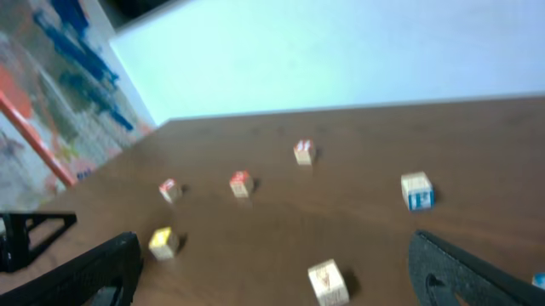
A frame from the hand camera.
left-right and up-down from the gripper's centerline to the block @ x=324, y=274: right 6 centimetres, down 16 centimetres
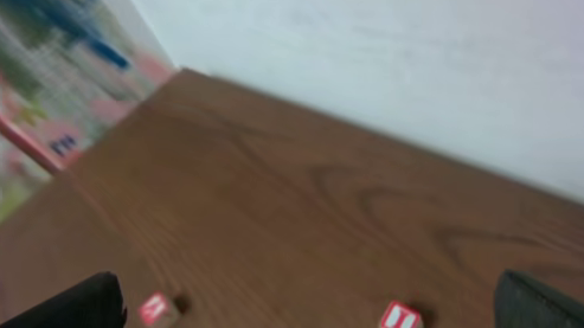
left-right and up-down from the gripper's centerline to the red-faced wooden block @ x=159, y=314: left 17 centimetres, down 28 centimetres
